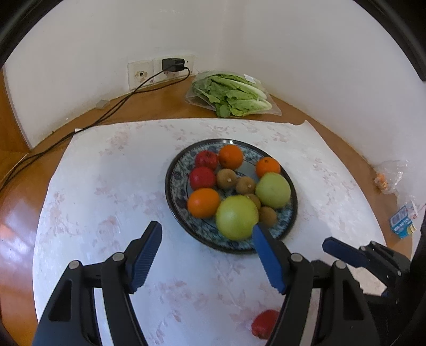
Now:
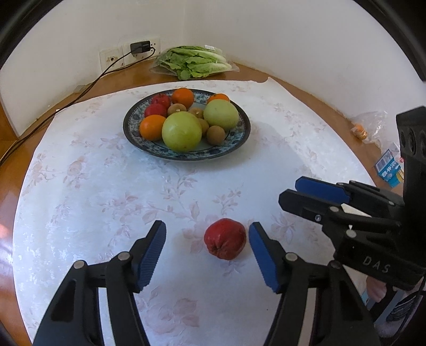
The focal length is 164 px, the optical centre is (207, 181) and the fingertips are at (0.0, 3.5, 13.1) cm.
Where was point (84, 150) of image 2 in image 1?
[114, 207]
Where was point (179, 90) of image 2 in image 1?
[227, 146]
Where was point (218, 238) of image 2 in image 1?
[265, 328]
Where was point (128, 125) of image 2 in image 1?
[170, 190]
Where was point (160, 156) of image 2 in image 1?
[212, 244]
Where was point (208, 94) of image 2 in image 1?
[254, 150]
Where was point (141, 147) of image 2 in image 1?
[189, 227]
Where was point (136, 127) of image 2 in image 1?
[179, 192]
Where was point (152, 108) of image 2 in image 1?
[201, 174]
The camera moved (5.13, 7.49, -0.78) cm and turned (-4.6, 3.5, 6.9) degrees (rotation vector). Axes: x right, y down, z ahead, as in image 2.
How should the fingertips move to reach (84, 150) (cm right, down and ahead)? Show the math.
Same point in image 1: (114, 207)
Lens distortion: too large to triangulate
Depth by eye: about 17.8 cm
Right of the camera: about -17.0 cm
Down from the camera: about -4.3 cm
Offset = (right, down, depth) - fingertips = (-17.0, -4.3, 17.8) - (0.0, 3.5, 13.1) = (-17.0, -7.8, 4.7) cm
Would the fingertips close on that exact spot? no
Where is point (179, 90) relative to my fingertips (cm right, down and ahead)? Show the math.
Same point in image 1: (227, 146)
Lens distortion: too large to triangulate
Depth by eye: about 22.0 cm
Right of the camera: about -4.2 cm
Down from the camera: about -13.9 cm
Offset = (right, down, depth) - fingertips = (-4.2, -13.9, 22.0) - (0.0, 3.5, 13.1) = (-4.2, -17.4, 8.9) cm
Would the fingertips close on that exact spot? no
